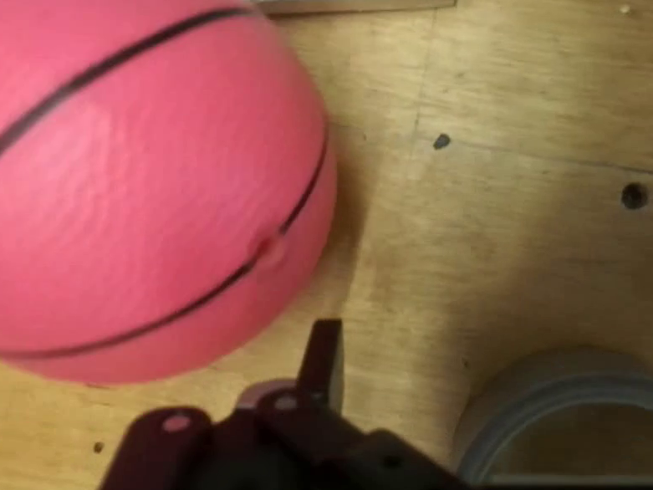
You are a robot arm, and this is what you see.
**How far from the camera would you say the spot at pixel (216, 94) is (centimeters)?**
13.9 cm.

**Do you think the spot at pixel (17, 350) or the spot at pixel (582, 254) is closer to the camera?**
The spot at pixel (17, 350).

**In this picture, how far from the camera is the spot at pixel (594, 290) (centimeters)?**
20.6 cm.

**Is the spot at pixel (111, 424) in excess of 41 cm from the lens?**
No.

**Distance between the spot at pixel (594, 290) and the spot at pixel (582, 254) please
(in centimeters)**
1.3 cm.

